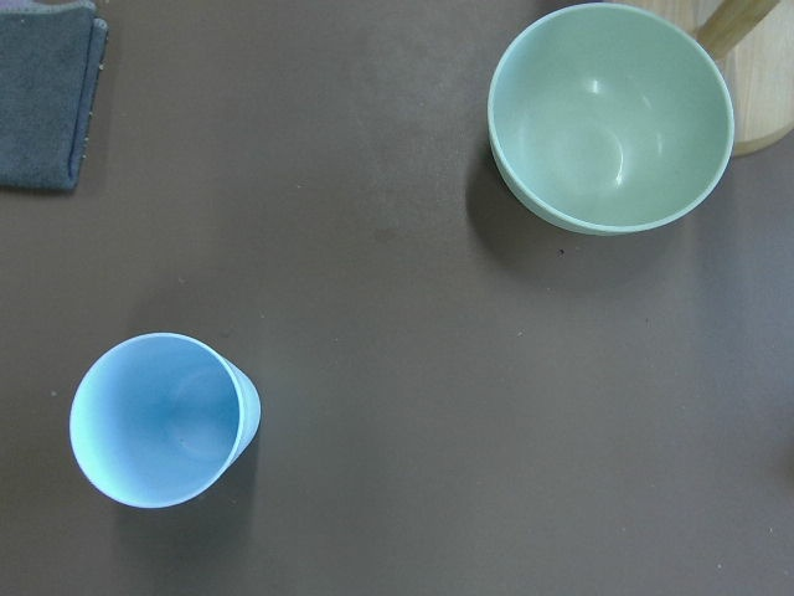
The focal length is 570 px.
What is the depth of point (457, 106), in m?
0.371
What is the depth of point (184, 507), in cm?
32.7
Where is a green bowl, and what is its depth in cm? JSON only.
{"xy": [611, 112], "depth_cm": 35.9}
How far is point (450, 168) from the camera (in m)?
0.364
